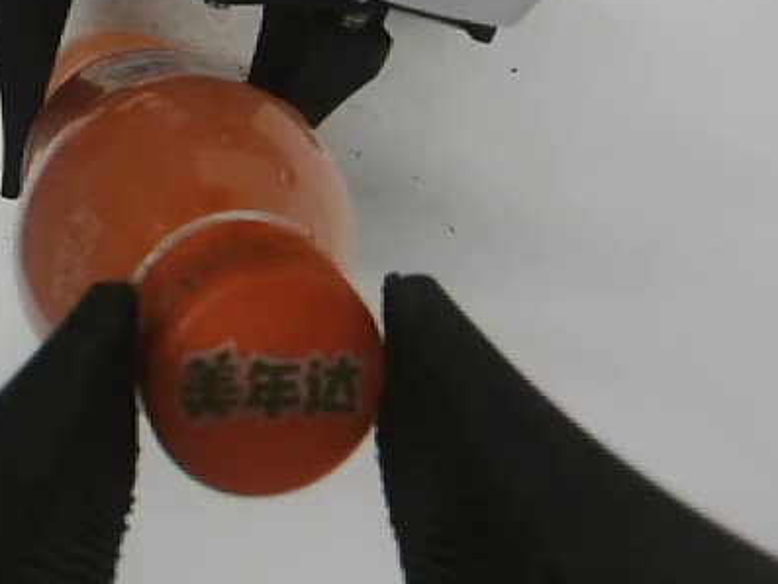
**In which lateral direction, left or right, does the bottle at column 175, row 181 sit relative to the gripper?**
left

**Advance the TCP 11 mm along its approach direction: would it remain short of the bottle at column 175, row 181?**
yes

